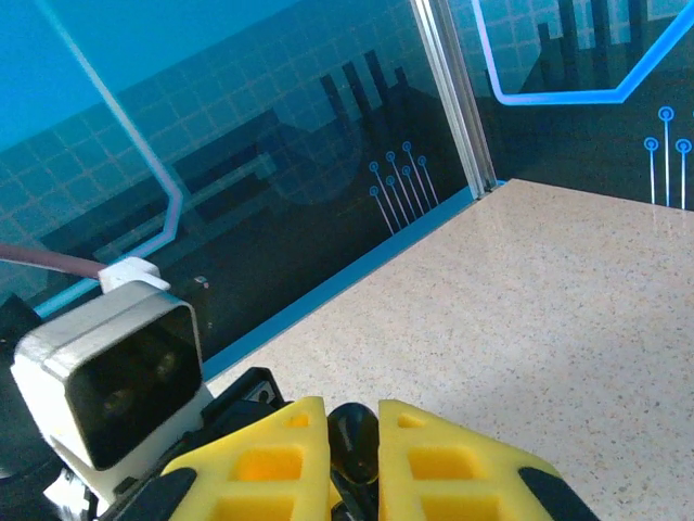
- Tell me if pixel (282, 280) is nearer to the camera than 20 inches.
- No
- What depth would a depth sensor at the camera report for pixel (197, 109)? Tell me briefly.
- Estimated at 24.1 inches.
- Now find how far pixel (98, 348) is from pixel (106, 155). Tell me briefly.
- Straight line: 22.4 inches.
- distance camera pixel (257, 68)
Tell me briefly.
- Maybe 24.7 inches.
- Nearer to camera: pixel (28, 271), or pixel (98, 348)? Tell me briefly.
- Pixel (98, 348), it seems.
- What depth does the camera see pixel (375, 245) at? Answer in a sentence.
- That's 31.8 inches.
